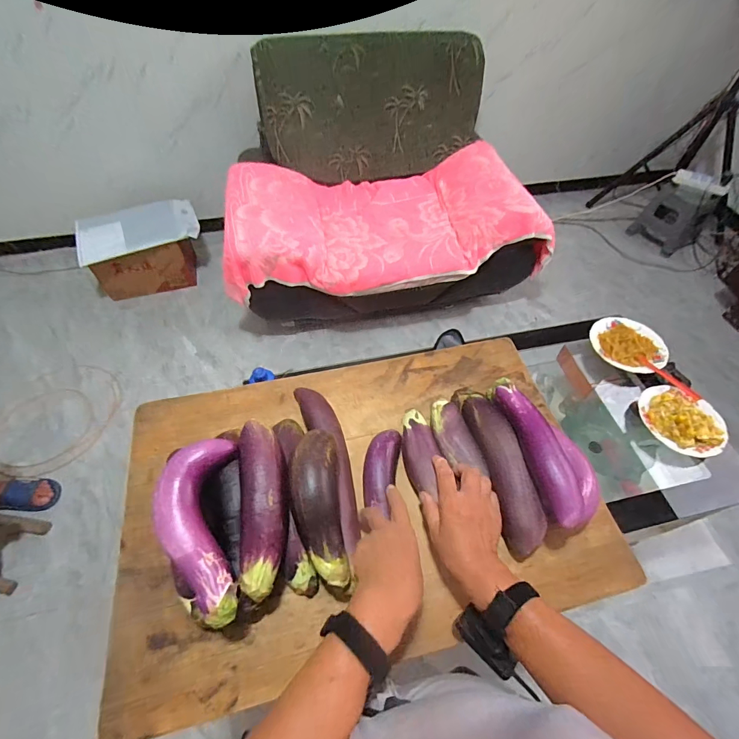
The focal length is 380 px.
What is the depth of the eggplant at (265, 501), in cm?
47.1
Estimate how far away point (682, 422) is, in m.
0.94
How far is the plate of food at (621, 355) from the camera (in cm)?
108.2
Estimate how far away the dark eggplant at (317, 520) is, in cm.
47.3
